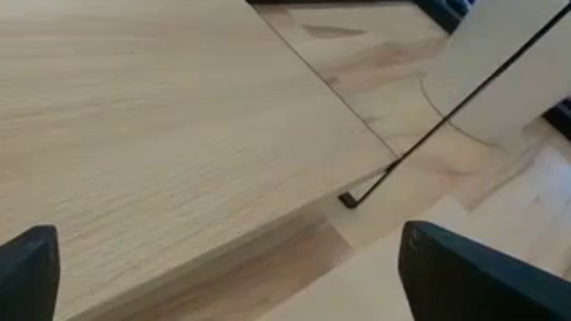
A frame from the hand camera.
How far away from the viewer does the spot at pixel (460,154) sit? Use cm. 55.0 centimetres
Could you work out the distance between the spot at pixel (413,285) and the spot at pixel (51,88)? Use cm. 19.1 centimetres
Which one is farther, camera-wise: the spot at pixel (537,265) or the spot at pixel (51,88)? The spot at pixel (537,265)
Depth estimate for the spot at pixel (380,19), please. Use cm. 71.0 centimetres
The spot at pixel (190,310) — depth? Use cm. 26.8 centimetres
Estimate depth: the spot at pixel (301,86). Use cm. 37.5 centimetres
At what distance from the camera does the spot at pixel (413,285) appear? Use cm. 10.9 centimetres
